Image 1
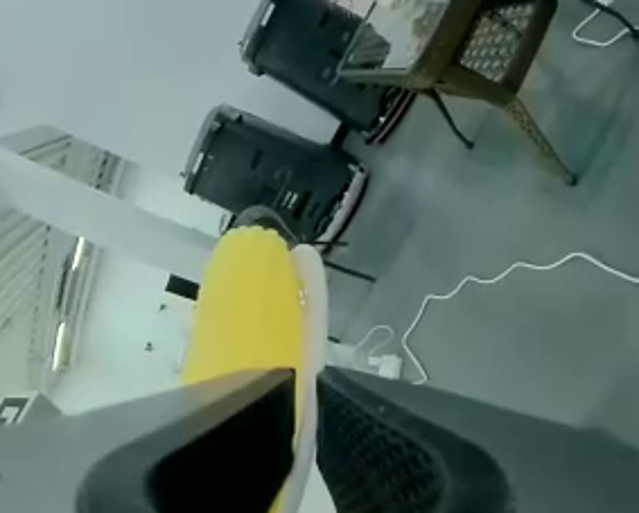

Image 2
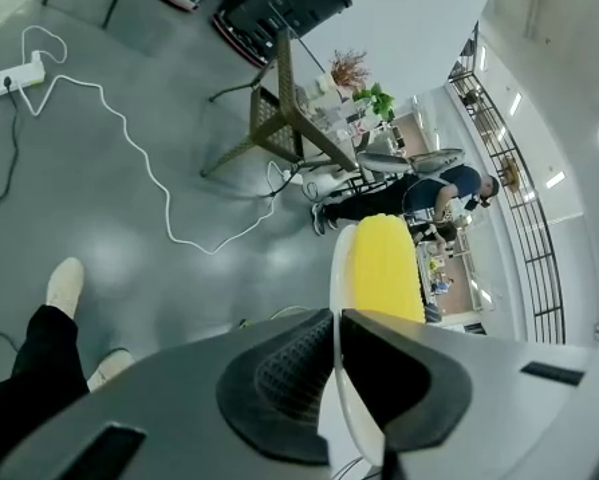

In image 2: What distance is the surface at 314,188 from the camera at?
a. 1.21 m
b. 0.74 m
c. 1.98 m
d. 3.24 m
c.
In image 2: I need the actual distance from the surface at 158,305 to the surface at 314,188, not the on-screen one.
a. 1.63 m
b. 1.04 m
a.
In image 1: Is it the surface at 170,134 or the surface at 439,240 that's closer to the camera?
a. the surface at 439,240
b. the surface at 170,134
a.
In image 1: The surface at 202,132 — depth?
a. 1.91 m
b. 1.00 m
a.
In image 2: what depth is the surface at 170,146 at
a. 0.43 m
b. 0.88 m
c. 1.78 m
b.
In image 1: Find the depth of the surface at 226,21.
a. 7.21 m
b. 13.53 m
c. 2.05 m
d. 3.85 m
c.
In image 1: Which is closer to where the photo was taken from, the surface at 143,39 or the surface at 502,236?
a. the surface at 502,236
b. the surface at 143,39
a.
